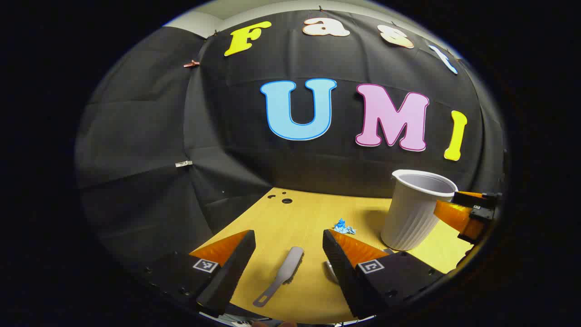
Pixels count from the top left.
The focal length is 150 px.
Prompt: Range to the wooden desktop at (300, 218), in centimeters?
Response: 53.9

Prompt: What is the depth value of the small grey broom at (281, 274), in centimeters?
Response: 24.2

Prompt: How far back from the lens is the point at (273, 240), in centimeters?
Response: 41.4

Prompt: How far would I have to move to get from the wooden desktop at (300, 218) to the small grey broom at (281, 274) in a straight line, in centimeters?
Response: 30.7

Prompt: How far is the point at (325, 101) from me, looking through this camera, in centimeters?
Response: 50.9

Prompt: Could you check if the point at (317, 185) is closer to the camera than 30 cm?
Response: no

